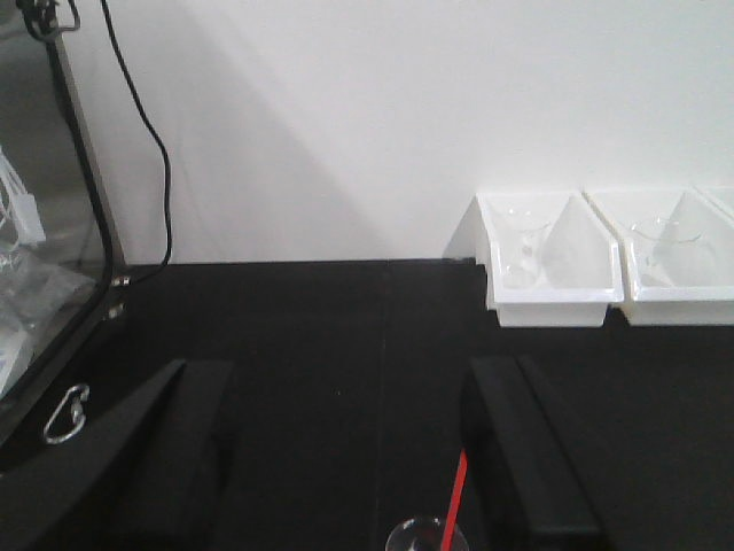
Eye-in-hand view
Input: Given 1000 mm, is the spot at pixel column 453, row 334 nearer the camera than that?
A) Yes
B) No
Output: A)
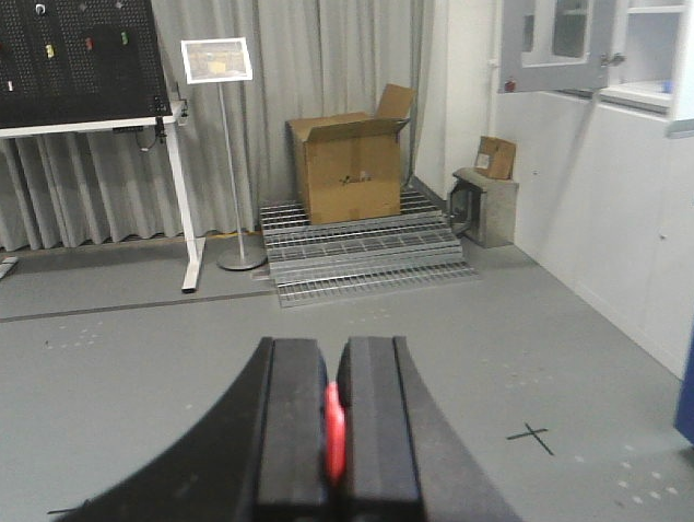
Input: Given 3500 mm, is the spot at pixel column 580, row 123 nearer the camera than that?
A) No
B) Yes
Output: B)
